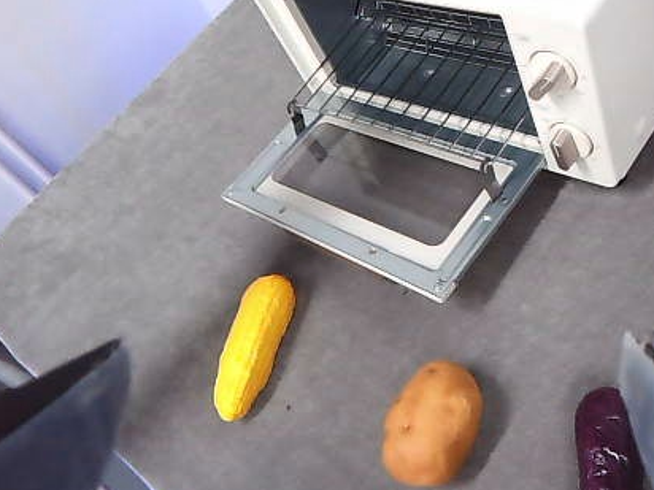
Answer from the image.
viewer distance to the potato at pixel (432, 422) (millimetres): 494
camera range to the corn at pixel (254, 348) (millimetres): 626
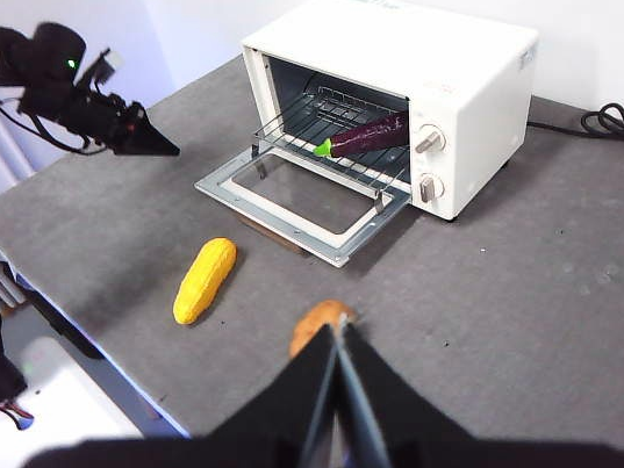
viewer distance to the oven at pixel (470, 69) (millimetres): 623
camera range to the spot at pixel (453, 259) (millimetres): 681
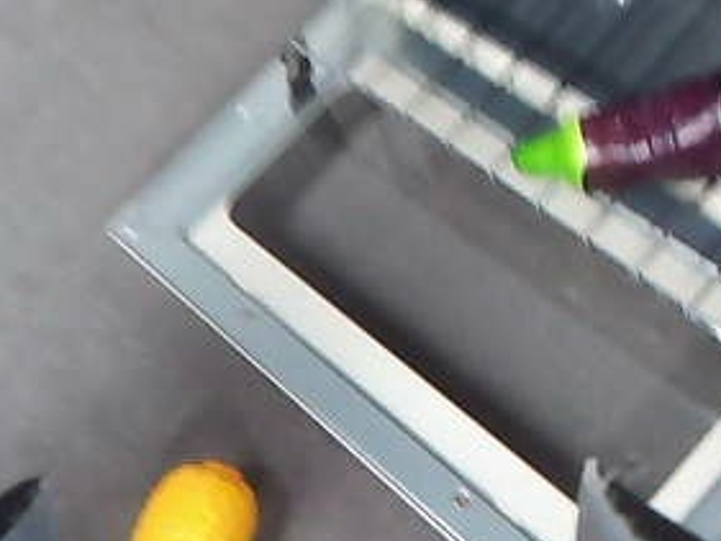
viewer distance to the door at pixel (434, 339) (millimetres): 508
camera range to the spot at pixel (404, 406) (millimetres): 454
